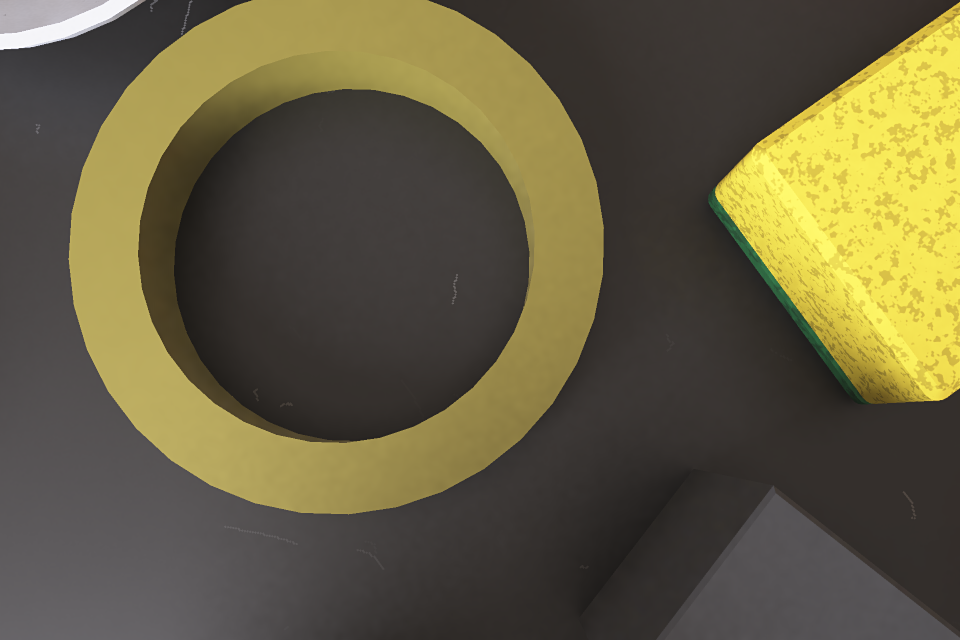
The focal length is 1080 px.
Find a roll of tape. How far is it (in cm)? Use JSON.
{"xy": [194, 126], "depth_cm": 21.4}
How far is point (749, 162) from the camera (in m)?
0.195
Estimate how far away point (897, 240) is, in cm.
18.9
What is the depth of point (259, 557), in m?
0.225
